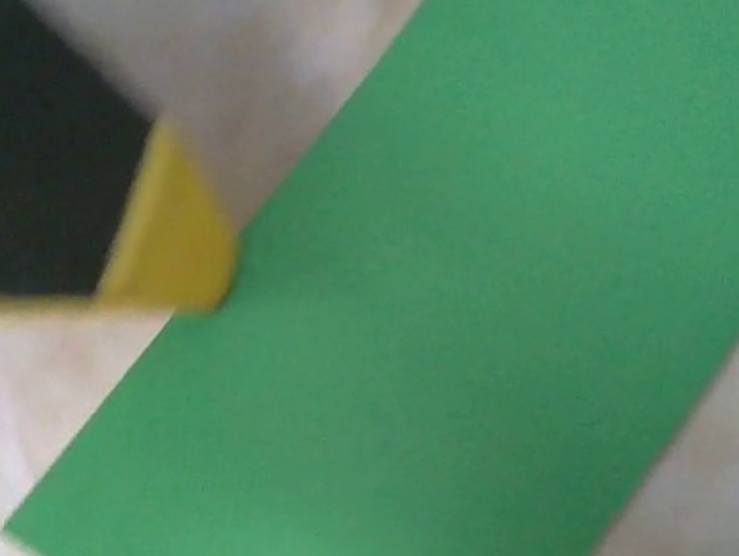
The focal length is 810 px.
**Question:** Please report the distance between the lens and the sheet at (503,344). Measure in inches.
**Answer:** Its depth is about 6.8 in.

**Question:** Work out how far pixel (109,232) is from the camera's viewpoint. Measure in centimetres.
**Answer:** 13.7 cm.

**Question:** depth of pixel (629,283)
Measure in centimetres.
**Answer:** I'd say 16.8 cm.

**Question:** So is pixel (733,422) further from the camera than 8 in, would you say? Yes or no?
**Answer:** no

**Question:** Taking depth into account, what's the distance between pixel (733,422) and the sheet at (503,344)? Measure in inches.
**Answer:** Just about 1.8 in.

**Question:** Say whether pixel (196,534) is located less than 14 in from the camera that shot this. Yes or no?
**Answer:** yes

